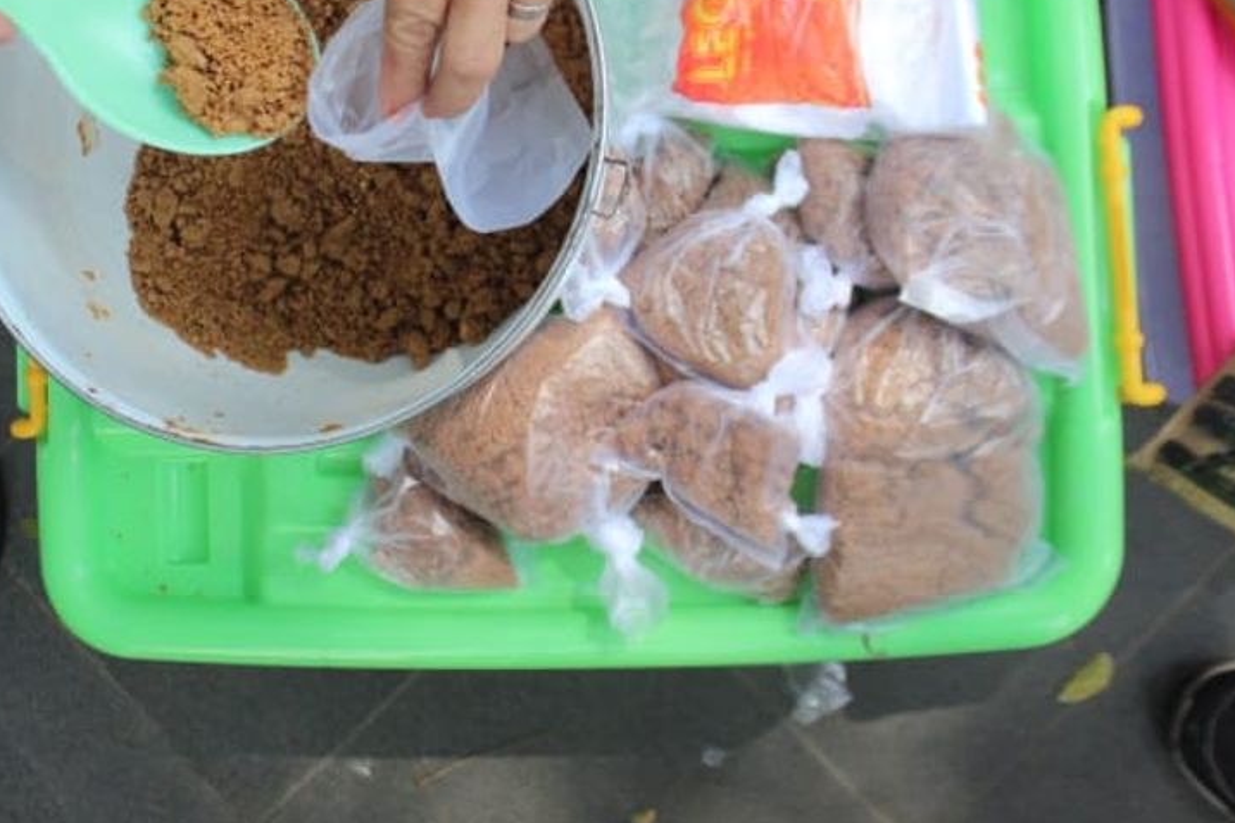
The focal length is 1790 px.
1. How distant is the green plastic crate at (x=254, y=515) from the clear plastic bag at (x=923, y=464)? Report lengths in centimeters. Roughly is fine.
35 cm
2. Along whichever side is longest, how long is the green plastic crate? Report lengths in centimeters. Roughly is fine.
55 cm
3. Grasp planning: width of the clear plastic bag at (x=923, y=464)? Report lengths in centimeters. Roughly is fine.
14 cm
